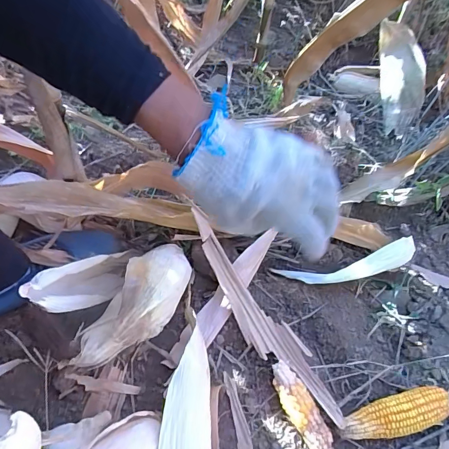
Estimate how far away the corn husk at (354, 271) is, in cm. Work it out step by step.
Edge pixels: (272, 272), (413, 238)
Real size ≈ 22.6 cm
Apparent size = √((413 - 272)² + (272 - 238)²) = 145 px
Focal length ≈ 380 px
Distance from the camera = focal length × real size / apparent size = 380 × 22.6 / 145 = 59.2 cm
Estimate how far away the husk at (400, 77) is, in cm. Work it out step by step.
Edge pixels: (398, 22), (400, 136)
Real size ≈ 17.2 cm
Apparent size = √((400 - 398)² + (136 - 22)²) = 114 px
Distance from the camera = focal length × real size / apparent size = 380 × 17.2 / 114 = 57.3 cm
